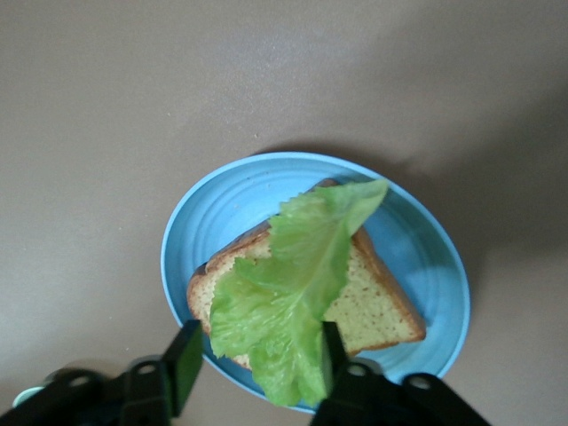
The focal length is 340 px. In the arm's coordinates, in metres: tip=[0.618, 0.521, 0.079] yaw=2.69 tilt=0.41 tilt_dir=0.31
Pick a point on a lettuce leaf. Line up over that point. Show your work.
Lettuce leaf: at (271, 301)
Where the gripper would land: (276, 314)
Error right in the picture ≈ -0.004 m
Error up in the picture ≈ 0.006 m
Picture right, in the arm's axes = (cos(yaw), sin(yaw)) = (cos(2.69), sin(2.69)) = (-0.900, 0.436)
Picture up, in the arm's axes = (-sin(yaw), cos(yaw)) = (-0.436, -0.900)
Move = error right * picture right + error up * picture up = -0.004 * (-0.900, 0.436) + 0.006 * (-0.436, -0.900) = (0.001, -0.007) m
Target = tip + move = (0.618, 0.521) + (0.001, -0.007) = (0.619, 0.514) m
Length of the move = sqrt(0.001^2 + (-0.007)^2) = 0.007 m
Already lined up (within 0.02 m)? 0.007 < 0.02, so yes
